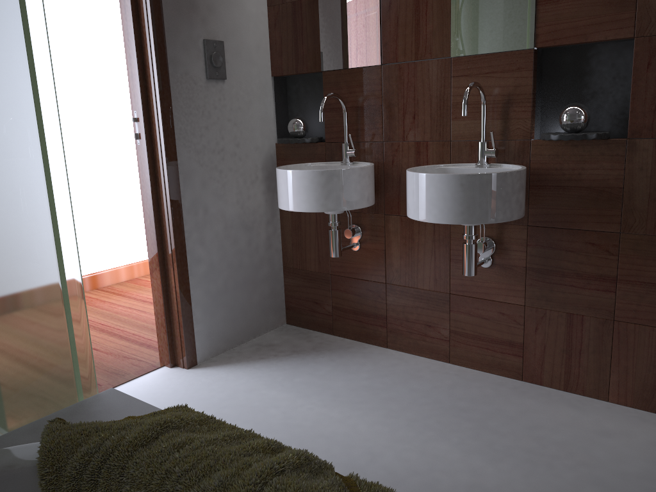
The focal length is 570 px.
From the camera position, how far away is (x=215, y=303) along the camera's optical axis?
103 inches

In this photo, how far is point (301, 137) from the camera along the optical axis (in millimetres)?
2696

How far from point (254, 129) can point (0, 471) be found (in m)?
1.97

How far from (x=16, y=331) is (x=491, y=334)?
1.75 metres

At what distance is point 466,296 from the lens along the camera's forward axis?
7.72ft

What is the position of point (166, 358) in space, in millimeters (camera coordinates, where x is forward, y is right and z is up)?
(2548, -726, -504)

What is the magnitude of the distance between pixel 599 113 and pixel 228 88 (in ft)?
5.01

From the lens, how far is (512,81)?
2070 millimetres

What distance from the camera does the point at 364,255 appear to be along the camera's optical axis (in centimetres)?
263

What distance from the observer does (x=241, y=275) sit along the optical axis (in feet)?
8.96

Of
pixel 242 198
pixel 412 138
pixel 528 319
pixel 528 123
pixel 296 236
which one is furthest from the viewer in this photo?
pixel 296 236

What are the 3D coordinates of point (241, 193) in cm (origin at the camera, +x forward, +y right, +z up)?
(268, -41, 25)

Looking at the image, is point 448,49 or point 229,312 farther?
point 229,312

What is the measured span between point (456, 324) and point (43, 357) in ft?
5.43

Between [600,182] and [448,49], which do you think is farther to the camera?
[448,49]

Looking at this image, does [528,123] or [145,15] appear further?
[145,15]

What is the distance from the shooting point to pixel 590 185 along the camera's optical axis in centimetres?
198

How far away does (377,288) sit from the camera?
2.62m

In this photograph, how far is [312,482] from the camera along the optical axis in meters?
0.90

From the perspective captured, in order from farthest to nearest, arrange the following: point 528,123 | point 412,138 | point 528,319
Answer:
point 412,138 → point 528,319 → point 528,123

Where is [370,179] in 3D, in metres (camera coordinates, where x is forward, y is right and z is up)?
(2.33, 0.17, 0.27)

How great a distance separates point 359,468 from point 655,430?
1.01 m

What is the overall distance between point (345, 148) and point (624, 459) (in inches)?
61.4
